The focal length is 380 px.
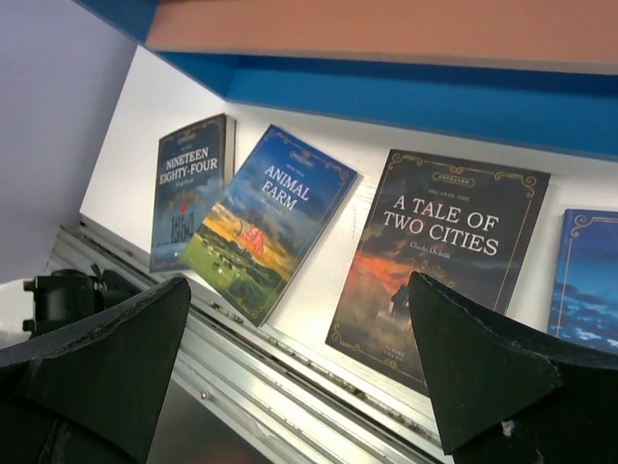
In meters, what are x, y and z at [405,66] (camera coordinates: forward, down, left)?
(0.399, -0.177, -0.099)

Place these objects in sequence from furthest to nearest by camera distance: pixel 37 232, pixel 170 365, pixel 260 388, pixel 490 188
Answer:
pixel 37 232, pixel 260 388, pixel 490 188, pixel 170 365

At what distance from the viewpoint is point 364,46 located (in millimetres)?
276

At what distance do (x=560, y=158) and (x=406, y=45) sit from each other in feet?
0.567

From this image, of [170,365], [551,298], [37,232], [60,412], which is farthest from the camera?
[37,232]

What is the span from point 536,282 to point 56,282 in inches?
20.41

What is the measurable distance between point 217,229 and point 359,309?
210 mm

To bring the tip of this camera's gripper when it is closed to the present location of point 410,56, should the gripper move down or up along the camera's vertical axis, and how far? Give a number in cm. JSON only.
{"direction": "up", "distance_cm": 14.1}

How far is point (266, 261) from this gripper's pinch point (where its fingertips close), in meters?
0.297

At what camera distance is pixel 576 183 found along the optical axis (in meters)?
0.314

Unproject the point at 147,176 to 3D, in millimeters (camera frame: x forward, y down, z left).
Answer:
(605, -93, 260)

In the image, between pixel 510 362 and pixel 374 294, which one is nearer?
pixel 510 362

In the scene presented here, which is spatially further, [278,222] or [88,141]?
[88,141]

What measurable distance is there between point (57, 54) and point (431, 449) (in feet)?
2.564

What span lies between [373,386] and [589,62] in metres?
0.308

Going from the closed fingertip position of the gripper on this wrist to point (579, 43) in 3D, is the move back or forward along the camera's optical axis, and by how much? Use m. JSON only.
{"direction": "forward", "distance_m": 0.058}

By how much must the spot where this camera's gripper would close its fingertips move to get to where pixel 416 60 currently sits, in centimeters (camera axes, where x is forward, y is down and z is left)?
(11.0, -13.8, -7.8)

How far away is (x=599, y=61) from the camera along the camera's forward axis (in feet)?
0.661

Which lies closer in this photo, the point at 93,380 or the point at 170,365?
the point at 93,380

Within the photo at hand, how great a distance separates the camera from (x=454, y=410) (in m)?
0.103

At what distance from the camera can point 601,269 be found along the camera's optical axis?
27.7 cm

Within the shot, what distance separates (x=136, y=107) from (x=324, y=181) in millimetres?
419

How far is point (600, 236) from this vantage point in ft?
0.920

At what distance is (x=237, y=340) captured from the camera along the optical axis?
0.478m

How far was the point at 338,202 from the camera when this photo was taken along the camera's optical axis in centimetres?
41.8

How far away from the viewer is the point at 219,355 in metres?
0.476

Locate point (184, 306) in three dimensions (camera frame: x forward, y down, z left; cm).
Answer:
(14.6, 2.8, 4.8)
